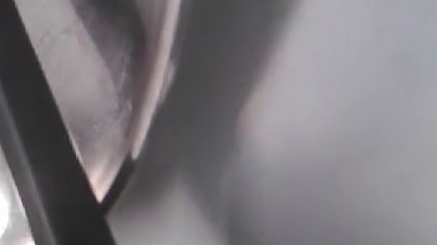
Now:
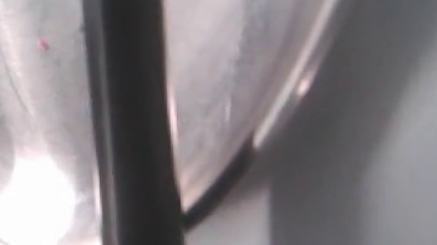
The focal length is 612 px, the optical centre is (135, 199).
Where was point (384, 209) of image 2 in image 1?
[267, 180]
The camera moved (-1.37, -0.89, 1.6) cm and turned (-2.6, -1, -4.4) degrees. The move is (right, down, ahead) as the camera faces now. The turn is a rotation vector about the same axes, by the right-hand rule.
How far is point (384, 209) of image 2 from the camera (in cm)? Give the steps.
In image 1: (267, 180)
Lens distortion: small
With the camera's turn undone = (267, 180) rotated by (2.6, 1, 4.4) degrees = (281, 163)
Disparity in x = 281 − 384 = -103 px
Pixels from centre = 281 − 135 = 146 px
Depth = (focal length × move right − pixels from centre × move ahead) / disparity = (612 × (-1.37) − 146 × 1.6) / (-103) = (-838.44 − 233.6) / (-103) = -1072.04 / (-103) = 10.4 cm
